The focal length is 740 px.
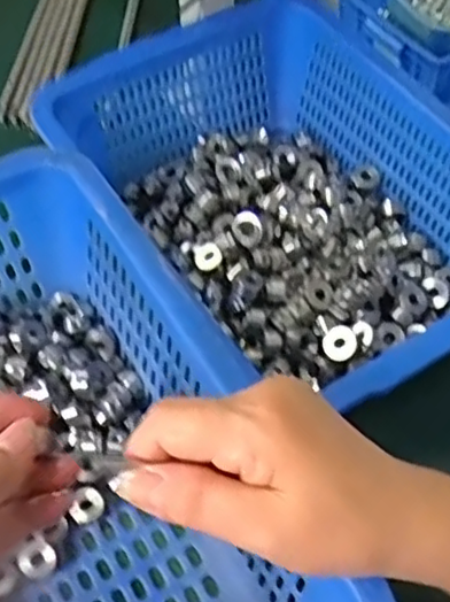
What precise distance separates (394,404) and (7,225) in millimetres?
292

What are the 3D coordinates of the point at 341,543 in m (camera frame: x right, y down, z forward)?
(0.043, 0.090, 0.266)

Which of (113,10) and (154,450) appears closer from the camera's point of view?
(154,450)

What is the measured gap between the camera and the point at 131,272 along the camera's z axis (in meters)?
0.42

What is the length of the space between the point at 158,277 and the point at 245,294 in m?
0.07

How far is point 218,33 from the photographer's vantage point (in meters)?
0.57

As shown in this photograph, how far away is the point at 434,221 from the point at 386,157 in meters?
0.06

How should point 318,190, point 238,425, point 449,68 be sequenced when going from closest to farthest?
point 238,425 → point 318,190 → point 449,68

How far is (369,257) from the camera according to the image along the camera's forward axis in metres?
0.47

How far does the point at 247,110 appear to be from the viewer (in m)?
0.60

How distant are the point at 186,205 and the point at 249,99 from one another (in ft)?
0.42

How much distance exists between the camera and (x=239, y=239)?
1.589 feet

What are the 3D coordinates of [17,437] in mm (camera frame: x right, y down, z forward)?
(-86, 56, 306)

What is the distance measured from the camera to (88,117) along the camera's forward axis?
0.53 m

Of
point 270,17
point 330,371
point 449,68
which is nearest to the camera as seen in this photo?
point 330,371

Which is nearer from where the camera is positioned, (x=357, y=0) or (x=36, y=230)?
(x=36, y=230)

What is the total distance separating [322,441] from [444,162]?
0.29m

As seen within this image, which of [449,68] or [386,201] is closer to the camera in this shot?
[386,201]

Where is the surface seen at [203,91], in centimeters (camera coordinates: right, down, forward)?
(-1.6, -15.8, 58.4)

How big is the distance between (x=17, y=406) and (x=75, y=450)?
117 mm

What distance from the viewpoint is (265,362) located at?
453mm

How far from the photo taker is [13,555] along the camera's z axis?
0.41 metres

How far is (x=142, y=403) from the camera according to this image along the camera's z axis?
45.1 centimetres
